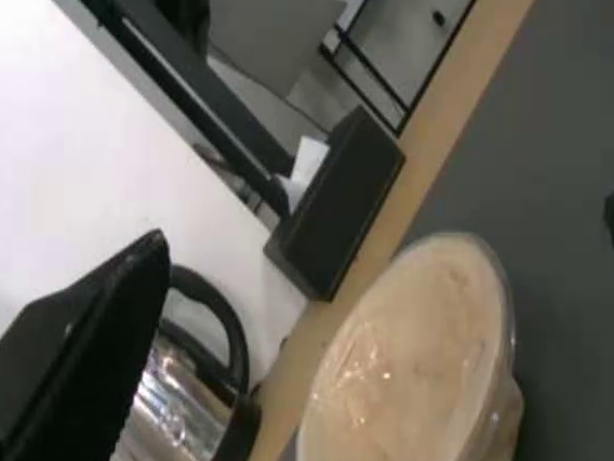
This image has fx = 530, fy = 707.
Q: Estimate how far from the lens the bowl seen at (412,391) is. In cm, please.
A: 33.9
Q: Point (497,316) further away than point (457,226)? True or false?
A: false
Q: Could you check which is nearer to the camera, point (351,183) or point (319,102)?
A: point (351,183)
Q: depth check: point (316,28) vs point (14,149), which is farther
A: point (316,28)
Q: Quick one: depth of point (476,158)? In cm, please.
A: 54.3
